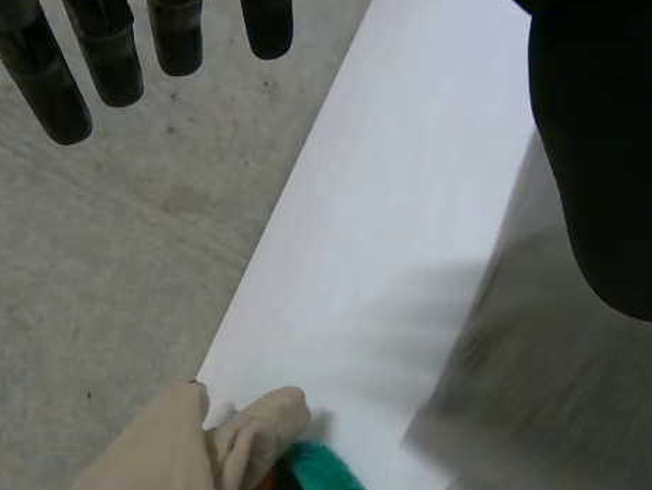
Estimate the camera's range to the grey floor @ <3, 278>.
about 54.7 centimeters

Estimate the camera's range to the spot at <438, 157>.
about 36.9 centimeters

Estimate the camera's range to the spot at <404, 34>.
about 56.0 centimeters

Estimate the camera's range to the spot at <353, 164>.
about 50.5 centimeters

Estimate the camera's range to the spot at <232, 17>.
about 68.0 centimeters

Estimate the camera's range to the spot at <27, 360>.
about 55.1 centimeters

